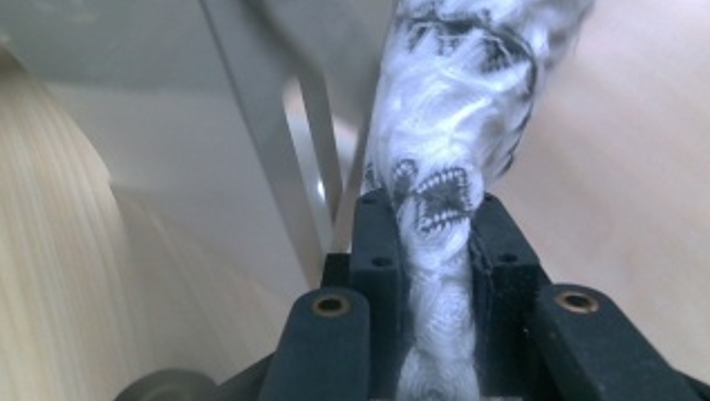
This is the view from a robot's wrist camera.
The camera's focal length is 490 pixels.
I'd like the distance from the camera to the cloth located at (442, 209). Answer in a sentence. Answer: From the lens, the cloth located at (442, 209) is about 8.1 cm away.
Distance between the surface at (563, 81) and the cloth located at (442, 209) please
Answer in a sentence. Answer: Measured point to point, the surface at (563, 81) and the cloth located at (442, 209) are 22.2 cm apart.
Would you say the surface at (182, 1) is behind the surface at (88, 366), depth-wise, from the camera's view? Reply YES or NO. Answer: NO
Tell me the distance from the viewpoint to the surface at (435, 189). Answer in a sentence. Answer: The distance between the lens and the surface at (435, 189) is 8.2 cm.
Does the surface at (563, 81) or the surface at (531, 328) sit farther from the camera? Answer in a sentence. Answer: Given the surface at (563, 81) and the surface at (531, 328), the farther one from the lens is the surface at (563, 81).
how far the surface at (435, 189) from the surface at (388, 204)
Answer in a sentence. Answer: Going straight from the surface at (435, 189) to the surface at (388, 204) covers 1.3 cm.
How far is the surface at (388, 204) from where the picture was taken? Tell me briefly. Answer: The surface at (388, 204) is at a depth of 9.2 cm.
